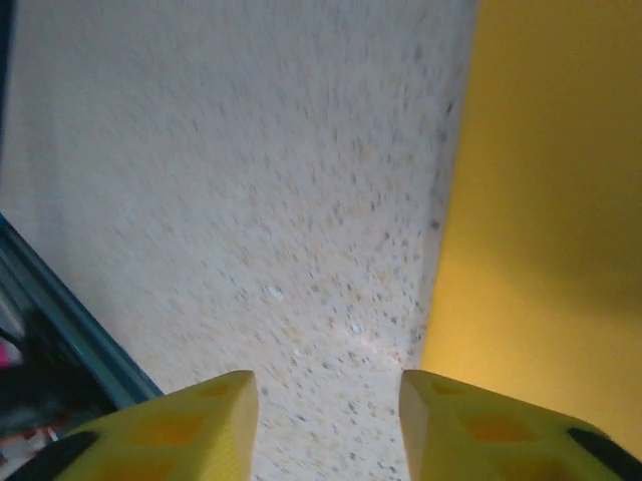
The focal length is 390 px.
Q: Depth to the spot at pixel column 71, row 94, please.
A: 37.4 centimeters
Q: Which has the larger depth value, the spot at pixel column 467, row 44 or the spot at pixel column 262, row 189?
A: the spot at pixel column 262, row 189
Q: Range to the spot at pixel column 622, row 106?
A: 12.8 centimeters
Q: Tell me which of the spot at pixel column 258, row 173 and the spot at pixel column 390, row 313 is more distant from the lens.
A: the spot at pixel column 258, row 173
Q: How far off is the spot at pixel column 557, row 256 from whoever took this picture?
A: 14.0 centimeters
